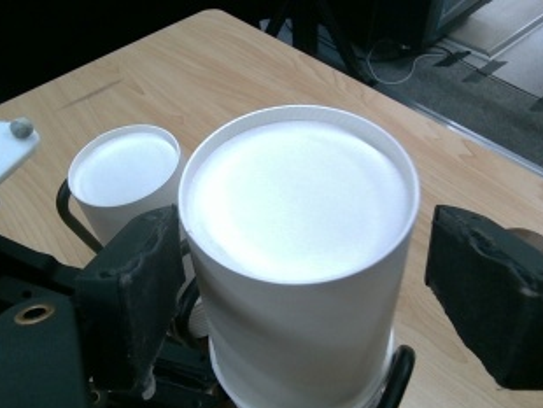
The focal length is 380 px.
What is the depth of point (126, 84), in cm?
48.8
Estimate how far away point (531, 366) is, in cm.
7.0
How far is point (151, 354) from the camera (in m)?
0.077
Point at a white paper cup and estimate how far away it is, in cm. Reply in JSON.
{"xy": [298, 184], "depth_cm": 9.1}
